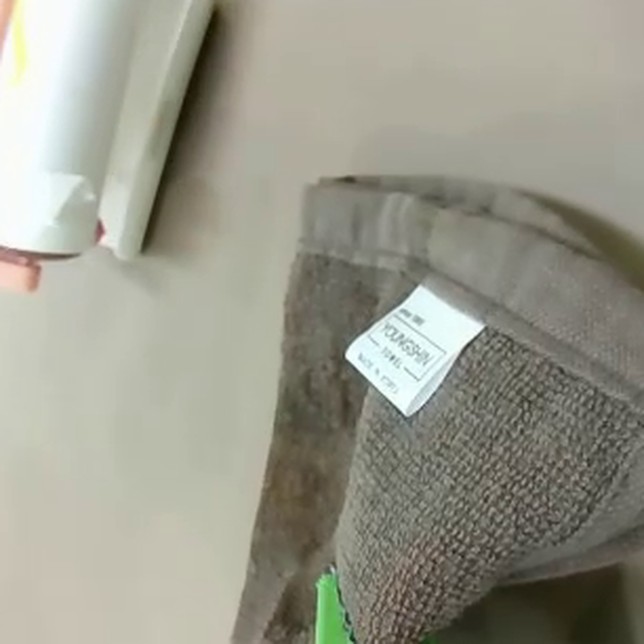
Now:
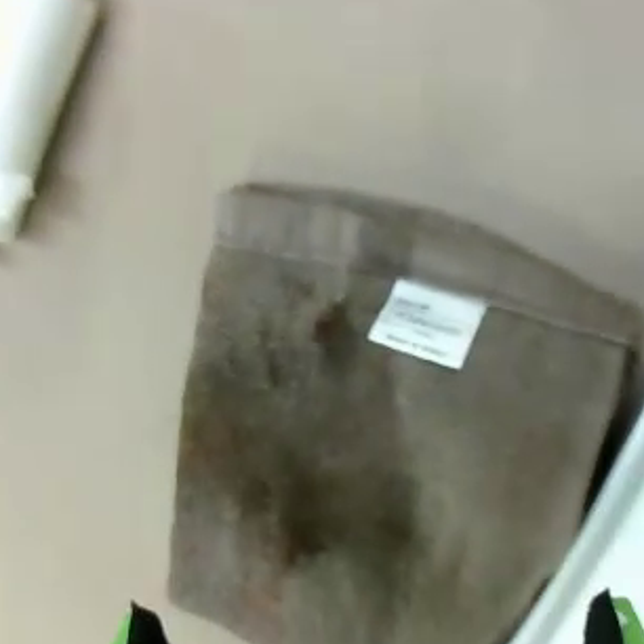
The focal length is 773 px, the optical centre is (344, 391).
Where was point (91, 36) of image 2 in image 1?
[206, 32]
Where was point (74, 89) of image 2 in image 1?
[187, 88]
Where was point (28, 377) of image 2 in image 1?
[144, 407]
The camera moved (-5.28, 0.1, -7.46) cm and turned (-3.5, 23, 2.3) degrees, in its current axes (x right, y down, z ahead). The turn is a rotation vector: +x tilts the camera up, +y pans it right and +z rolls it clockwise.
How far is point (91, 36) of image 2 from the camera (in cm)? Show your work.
In image 1: (206, 32)
Lens distortion: too large to triangulate
Estimated depth ~ 29.3 cm
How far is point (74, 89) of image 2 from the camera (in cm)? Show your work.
In image 1: (187, 88)
Lens distortion: too large to triangulate
Estimated depth ~ 29.8 cm
